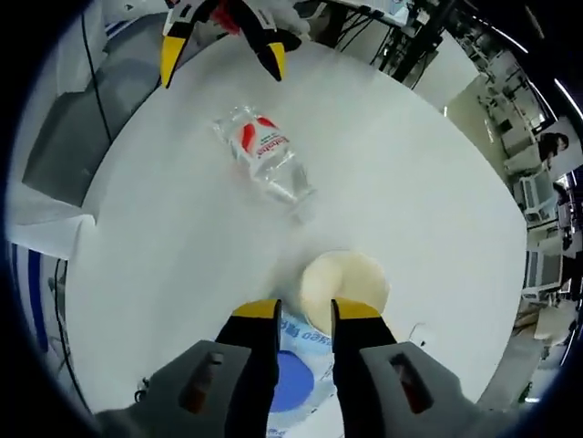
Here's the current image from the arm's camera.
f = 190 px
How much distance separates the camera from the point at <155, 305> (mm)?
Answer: 162 millimeters
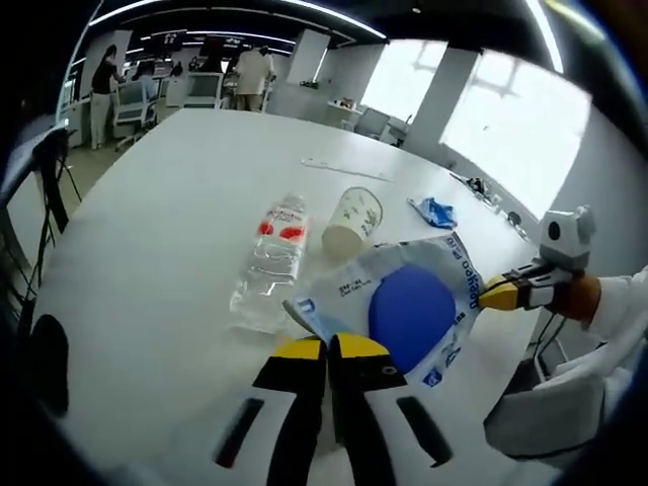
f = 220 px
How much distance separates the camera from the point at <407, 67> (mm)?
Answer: 2750 millimeters
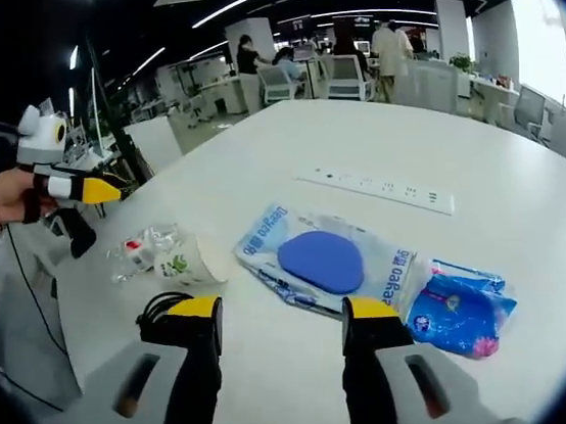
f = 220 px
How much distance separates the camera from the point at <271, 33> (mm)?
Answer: 3974 millimeters
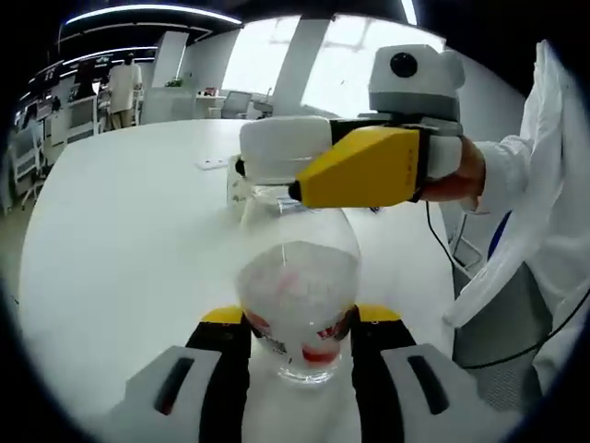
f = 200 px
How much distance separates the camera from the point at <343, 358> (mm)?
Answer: 153 millimeters
